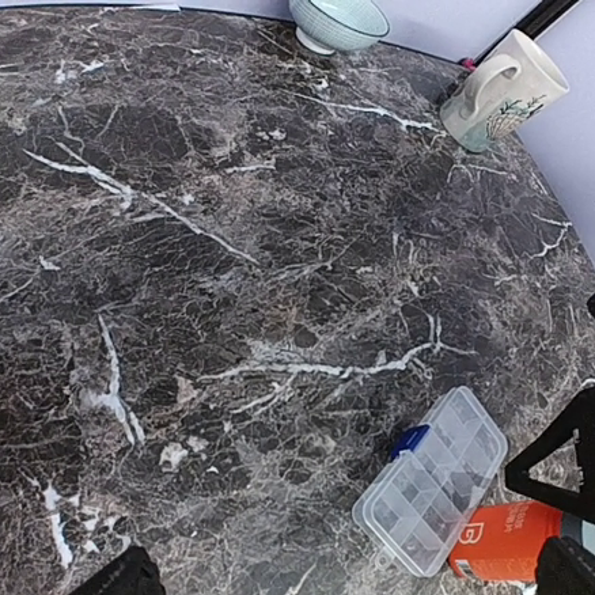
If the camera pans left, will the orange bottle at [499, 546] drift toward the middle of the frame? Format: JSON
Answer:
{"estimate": "no"}
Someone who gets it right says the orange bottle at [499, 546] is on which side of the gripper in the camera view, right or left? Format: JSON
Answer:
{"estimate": "right"}
